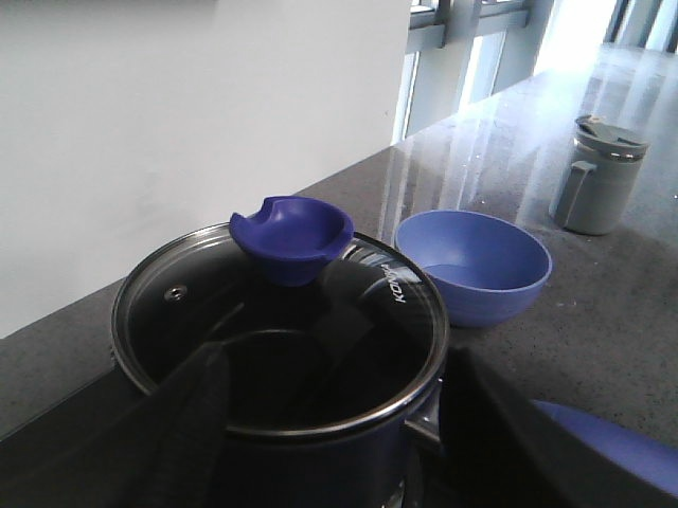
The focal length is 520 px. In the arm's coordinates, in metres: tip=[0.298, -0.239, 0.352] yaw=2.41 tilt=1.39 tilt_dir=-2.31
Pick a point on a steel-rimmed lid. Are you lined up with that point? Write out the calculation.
Steel-rimmed lid: pixel (333, 354)
Going straight down, the gripper lands: below the picture
Error right in the picture ≈ 0.002 m
Error up in the picture ≈ 0.095 m
Picture right, in the arm's axes = (cos(yaw), sin(yaw)) = (cos(2.41), sin(2.41)) = (-0.744, 0.668)
Picture up, in the arm's axes = (-sin(yaw), cos(yaw)) = (-0.668, -0.744)
Move = error right * picture right + error up * picture up = 0.002 * (-0.744, 0.668) + 0.095 * (-0.668, -0.744) = (-0.065, -0.069) m
New position = tip + move = (0.298, -0.239) + (-0.065, -0.069) = (0.233, -0.308) m
Distance to move = sqrt((-0.065)^2 + (-0.069)^2) = 0.095 m
Lined up (within 0.02 m)? 0.095 >= 0.02, so no
